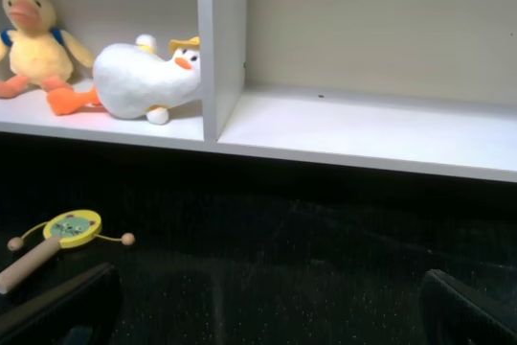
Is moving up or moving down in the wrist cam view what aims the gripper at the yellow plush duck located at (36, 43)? up
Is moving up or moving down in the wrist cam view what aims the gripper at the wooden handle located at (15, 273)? down
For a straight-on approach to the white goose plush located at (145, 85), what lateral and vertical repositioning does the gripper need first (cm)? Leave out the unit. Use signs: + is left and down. [13.3, -0.3]
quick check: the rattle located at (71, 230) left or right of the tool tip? left
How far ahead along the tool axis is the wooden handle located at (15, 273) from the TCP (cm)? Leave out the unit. 10.9
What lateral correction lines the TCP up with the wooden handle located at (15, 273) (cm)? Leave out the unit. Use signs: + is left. 21.1
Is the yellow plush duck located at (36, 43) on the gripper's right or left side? left
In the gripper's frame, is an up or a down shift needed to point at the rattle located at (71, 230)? down
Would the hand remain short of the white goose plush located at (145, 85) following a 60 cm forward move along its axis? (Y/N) N
